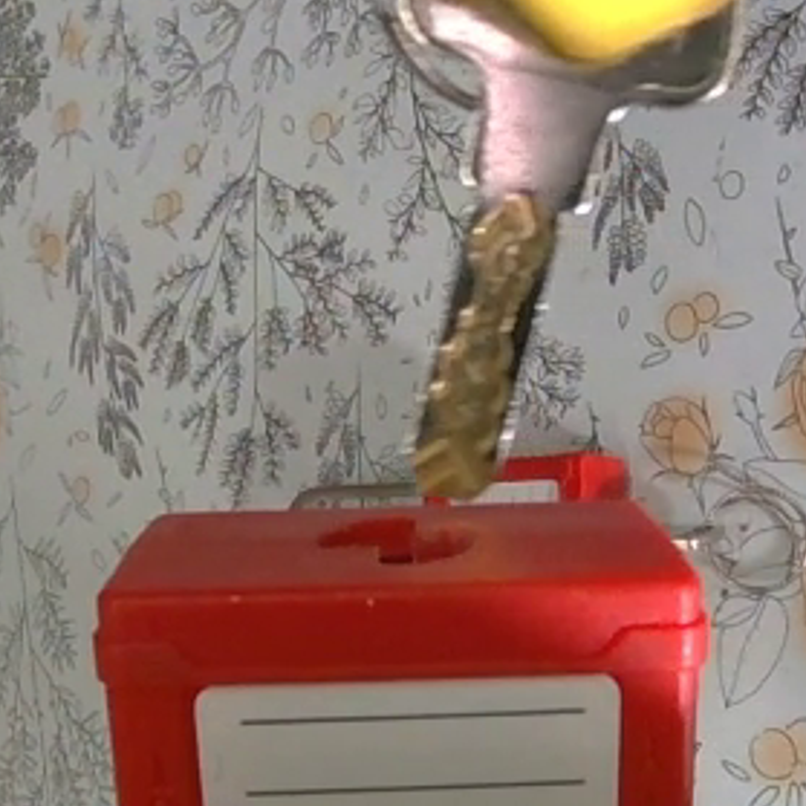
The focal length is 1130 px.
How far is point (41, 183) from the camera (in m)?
0.411
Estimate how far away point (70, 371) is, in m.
0.394
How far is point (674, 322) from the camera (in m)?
0.259
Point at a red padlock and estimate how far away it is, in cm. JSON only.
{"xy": [403, 732], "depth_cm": 7.0}
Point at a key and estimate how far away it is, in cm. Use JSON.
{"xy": [550, 105], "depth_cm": 8.0}
